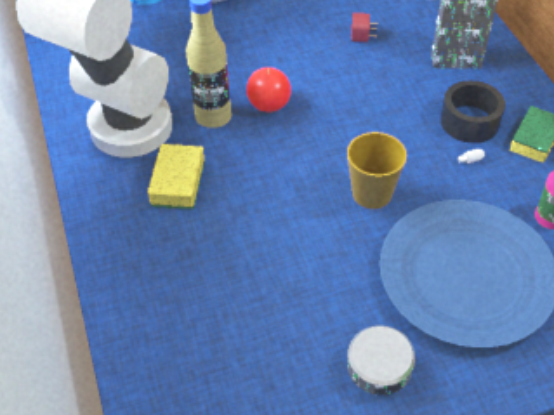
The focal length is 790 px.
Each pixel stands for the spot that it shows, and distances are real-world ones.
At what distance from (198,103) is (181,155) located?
0.335 feet

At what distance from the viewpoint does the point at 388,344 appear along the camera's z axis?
3.262 ft

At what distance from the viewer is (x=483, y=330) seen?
1030 millimetres

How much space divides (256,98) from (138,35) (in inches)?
12.20

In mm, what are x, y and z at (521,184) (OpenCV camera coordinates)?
(381, -35, 1206)

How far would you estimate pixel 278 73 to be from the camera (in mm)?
1282

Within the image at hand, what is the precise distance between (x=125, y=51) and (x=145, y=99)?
0.087 metres

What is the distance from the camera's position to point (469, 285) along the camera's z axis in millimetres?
1085

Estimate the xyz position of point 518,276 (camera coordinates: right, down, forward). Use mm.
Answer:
(340, 98, 1092)

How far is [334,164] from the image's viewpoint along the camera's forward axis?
1240 mm

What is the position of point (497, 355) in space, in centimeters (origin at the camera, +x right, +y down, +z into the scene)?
(29.0, 19.4, 102.0)

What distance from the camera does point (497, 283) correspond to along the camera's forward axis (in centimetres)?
108.6

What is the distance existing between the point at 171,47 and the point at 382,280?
62.1cm

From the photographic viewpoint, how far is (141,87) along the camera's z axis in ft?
3.845

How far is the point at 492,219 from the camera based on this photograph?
1.146m

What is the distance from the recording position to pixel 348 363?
997 mm
